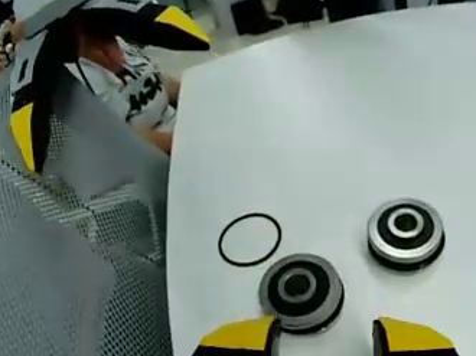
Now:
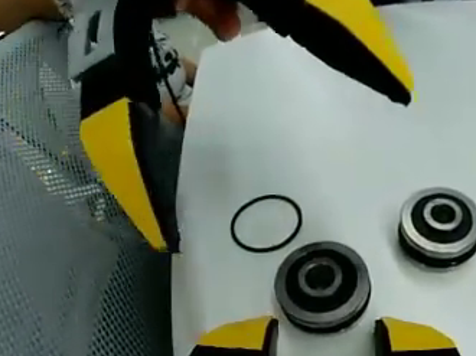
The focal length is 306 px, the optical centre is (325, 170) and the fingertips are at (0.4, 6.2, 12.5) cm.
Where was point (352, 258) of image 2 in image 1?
[325, 267]
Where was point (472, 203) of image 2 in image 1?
[433, 211]
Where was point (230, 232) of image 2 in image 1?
[217, 249]
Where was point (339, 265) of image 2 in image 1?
[313, 274]
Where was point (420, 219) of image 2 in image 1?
[385, 229]
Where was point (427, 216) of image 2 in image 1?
[391, 226]
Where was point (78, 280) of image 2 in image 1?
[80, 298]
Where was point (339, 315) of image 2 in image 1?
[314, 318]
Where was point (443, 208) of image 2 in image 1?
[406, 217]
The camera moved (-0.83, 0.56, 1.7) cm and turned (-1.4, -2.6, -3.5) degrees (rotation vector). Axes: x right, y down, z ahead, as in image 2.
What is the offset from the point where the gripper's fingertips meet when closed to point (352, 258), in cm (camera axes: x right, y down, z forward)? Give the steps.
In image 1: (325, 267)
Lens distortion: small
Without the rotation = (325, 267) rotated by (1.4, 2.6, 3.5) degrees = (333, 259)
Parallax in x = 333 − 352 = -19 px
Pixels from centre = 333 − 325 = 8 px
Depth = (focal length × move right − pixels from centre × move ahead) ÷ parallax = (306 × (-0.83) − 8 × 1.7) ÷ (-19) = (-253.98 − 13.6) ÷ (-19) = -267.58 ÷ (-19) = 14.1 cm
Right of the camera ≈ 1.3 cm
Down from the camera ≈ 4.2 cm
Offset = (right, down, depth) − fingertips = (1.3, 4.2, 14.1) − (0.4, 6.2, 12.5) = (0.9, -2.0, 1.6) cm
Between the fingers? no
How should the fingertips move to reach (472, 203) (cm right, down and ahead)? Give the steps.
In image 1: (433, 211)
Lens distortion: too large to triangulate
Estimated depth ≈ 14.4 cm
Right of the camera ≈ 7.5 cm
Down from the camera ≈ 1.7 cm
Offset = (right, down, depth) − fingertips = (7.5, 1.7, 14.4) − (0.4, 6.2, 12.5) = (7.1, -4.5, 1.9) cm
Between the fingers? no
